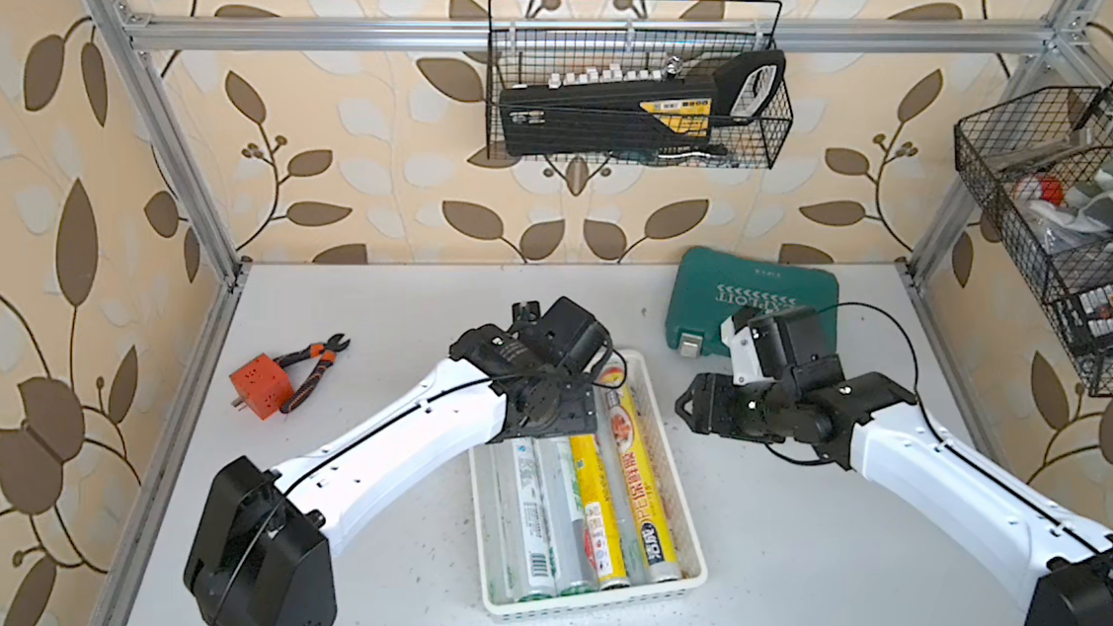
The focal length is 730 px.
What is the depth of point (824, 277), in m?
1.160
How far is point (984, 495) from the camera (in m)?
0.509
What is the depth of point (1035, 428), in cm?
99.2
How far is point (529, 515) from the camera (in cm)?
85.0
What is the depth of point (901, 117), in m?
1.042
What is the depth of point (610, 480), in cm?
92.2
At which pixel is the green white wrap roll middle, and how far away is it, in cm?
(499, 513), 89.1 cm
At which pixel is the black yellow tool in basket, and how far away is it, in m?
(680, 106), 0.823 m
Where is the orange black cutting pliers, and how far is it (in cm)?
(325, 353), 110.1 cm
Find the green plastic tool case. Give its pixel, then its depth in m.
(706, 288), 1.155 m
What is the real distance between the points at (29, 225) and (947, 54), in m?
1.148
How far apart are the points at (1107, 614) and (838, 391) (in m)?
0.245
